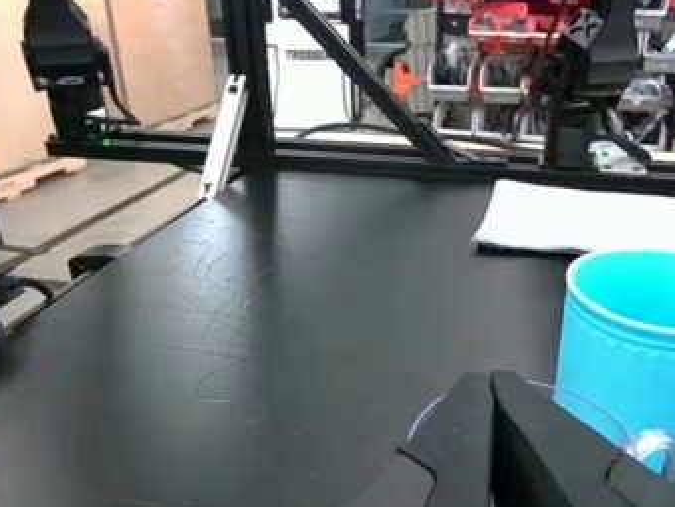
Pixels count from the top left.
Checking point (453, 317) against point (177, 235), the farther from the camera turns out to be point (177, 235).
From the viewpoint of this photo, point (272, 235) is 59cm away.
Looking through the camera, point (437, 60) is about 236cm away.
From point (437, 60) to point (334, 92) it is 129cm.
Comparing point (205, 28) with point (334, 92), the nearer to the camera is point (334, 92).
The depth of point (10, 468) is 33cm.
